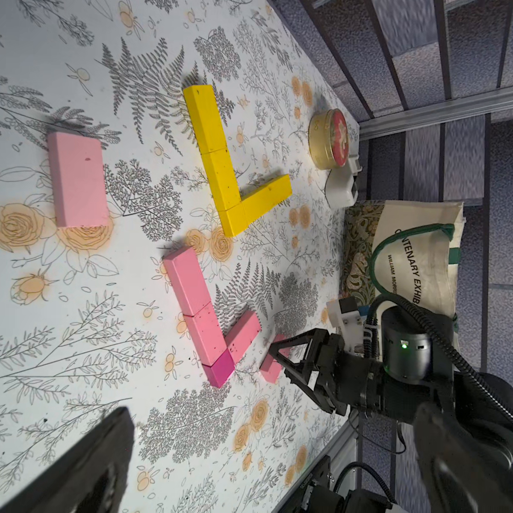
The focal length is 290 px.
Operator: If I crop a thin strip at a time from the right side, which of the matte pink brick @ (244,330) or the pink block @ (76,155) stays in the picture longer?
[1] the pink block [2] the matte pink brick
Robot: 1
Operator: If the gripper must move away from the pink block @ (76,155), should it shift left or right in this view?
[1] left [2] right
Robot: 2
